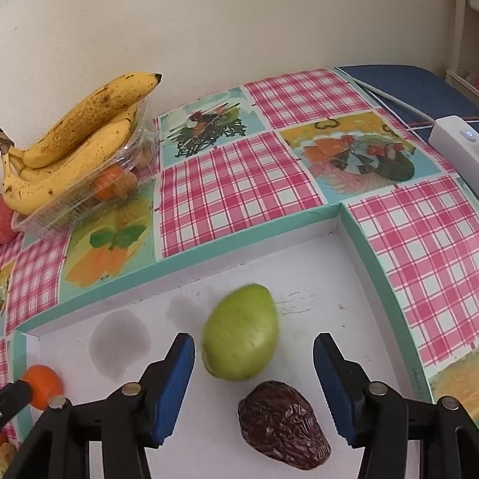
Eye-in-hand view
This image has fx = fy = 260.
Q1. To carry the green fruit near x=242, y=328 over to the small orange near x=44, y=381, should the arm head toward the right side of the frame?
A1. No.

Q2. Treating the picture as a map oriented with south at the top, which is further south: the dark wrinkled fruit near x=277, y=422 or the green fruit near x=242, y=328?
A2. The green fruit.

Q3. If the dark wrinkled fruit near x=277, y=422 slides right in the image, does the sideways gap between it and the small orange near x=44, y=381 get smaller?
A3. No.

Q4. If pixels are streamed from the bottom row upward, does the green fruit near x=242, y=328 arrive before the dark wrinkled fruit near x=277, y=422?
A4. No.

